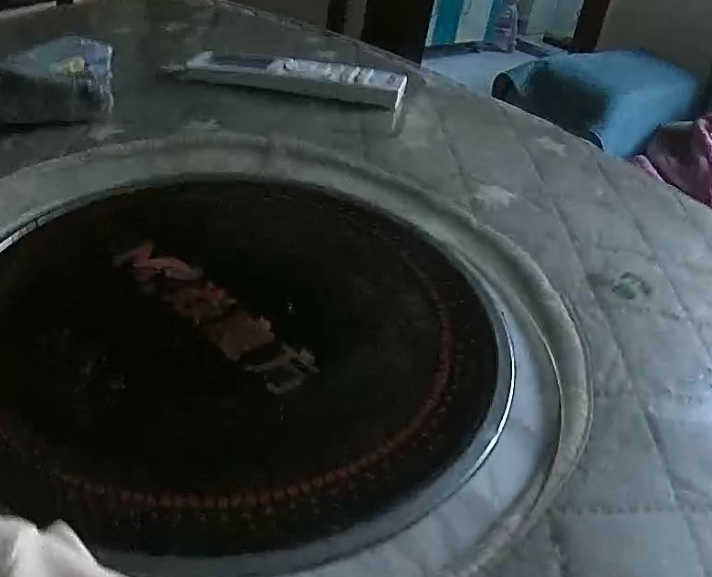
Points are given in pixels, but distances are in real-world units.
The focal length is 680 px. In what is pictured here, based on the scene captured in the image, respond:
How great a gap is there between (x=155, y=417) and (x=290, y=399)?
0.044m

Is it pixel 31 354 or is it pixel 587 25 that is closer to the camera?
pixel 31 354

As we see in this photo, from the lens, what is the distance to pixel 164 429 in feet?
0.664

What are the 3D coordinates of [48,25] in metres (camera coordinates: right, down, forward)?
(-0.296, -0.268, 0.579)

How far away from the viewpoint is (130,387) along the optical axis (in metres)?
0.215

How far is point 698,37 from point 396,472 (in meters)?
1.777

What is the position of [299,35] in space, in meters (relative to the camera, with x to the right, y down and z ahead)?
(-0.054, -0.234, 0.590)

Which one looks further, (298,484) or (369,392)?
(369,392)

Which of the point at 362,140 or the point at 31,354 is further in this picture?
the point at 362,140

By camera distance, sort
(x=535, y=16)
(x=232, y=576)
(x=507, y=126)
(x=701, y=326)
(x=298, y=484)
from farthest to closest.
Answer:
(x=535, y=16) → (x=507, y=126) → (x=701, y=326) → (x=298, y=484) → (x=232, y=576)

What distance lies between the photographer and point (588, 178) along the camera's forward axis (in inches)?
16.21

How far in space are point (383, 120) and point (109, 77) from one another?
19.4cm

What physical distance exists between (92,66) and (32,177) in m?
0.126

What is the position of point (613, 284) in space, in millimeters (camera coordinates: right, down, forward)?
(121, -5, 305)

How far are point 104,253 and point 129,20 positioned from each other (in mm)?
418

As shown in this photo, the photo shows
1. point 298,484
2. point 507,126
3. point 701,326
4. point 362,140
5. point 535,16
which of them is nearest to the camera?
point 298,484

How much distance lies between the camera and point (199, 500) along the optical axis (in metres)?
0.181

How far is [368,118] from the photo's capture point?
0.429 meters

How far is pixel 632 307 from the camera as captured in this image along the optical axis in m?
0.292

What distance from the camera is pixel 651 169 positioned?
3.911 feet

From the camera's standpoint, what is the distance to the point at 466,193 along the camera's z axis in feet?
1.179

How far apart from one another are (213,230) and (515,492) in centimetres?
17.7

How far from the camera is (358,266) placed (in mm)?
289
